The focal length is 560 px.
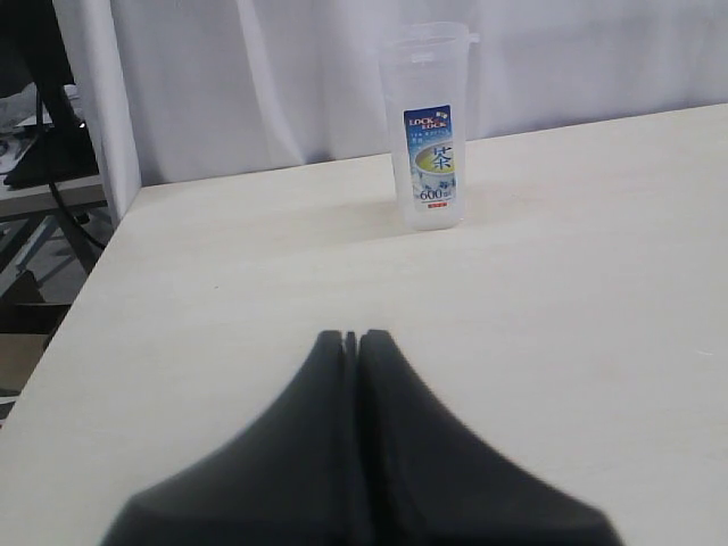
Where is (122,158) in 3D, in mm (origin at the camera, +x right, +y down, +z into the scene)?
(-266, -99, 625)

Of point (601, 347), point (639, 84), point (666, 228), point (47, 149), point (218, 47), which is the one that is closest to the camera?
point (601, 347)

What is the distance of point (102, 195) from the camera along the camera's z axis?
72.7 cm

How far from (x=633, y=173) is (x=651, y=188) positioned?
33mm

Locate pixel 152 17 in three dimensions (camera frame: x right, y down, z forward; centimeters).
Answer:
(-21.3, -23.4, 57.5)

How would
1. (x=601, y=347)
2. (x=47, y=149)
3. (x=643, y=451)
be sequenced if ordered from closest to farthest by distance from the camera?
(x=643, y=451) < (x=601, y=347) < (x=47, y=149)

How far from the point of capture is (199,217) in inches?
23.51

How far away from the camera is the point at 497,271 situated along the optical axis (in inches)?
17.90

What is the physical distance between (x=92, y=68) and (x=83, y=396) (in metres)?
0.342

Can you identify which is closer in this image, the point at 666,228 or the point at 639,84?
the point at 666,228

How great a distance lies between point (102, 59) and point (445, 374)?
18.17 inches

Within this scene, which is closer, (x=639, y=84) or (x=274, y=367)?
(x=274, y=367)

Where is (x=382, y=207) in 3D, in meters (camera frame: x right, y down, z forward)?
(0.021, -0.041, 0.571)

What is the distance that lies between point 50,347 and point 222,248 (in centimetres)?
16.5

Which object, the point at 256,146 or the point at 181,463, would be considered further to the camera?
the point at 256,146

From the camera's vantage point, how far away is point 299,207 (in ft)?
1.945

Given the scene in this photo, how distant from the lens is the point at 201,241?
55.5 cm

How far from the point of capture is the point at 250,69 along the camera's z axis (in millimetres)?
608

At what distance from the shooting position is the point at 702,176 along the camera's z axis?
0.542 metres

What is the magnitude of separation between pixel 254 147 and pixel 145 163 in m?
0.130

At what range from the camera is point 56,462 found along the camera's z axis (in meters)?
0.347

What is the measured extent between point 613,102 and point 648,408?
1.505 ft

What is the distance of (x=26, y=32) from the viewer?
686mm
